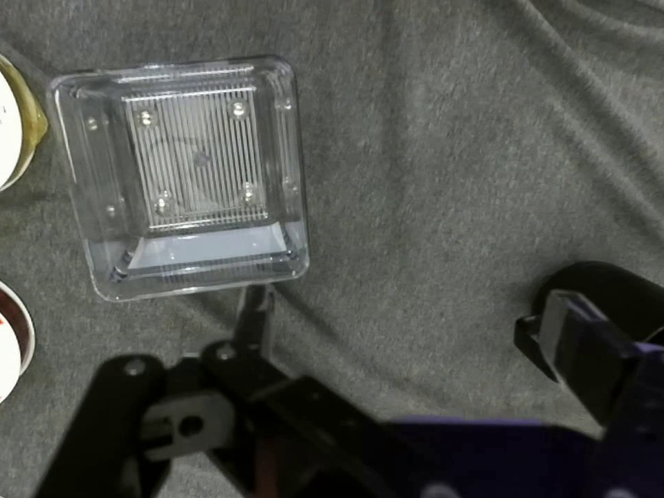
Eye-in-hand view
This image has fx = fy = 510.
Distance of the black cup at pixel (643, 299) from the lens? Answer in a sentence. The camera depth at the black cup at pixel (643, 299) is 0.319 m.
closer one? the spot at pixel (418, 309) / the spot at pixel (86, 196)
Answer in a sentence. Of the spot at pixel (418, 309) and the spot at pixel (86, 196), nearest the camera position is the spot at pixel (86, 196).
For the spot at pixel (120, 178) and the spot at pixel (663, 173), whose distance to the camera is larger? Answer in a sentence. Of the spot at pixel (120, 178) and the spot at pixel (663, 173), the more distant from the viewpoint is the spot at pixel (663, 173).
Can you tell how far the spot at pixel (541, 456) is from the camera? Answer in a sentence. From where the picture was taken, the spot at pixel (541, 456) is about 0.089 m away.
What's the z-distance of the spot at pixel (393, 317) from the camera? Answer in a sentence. In camera coordinates, the spot at pixel (393, 317) has a depth of 0.379 m.
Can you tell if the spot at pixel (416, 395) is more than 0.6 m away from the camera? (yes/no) no
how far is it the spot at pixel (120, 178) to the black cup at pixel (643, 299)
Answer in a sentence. The distance separating the spot at pixel (120, 178) and the black cup at pixel (643, 299) is roughly 0.319 m.
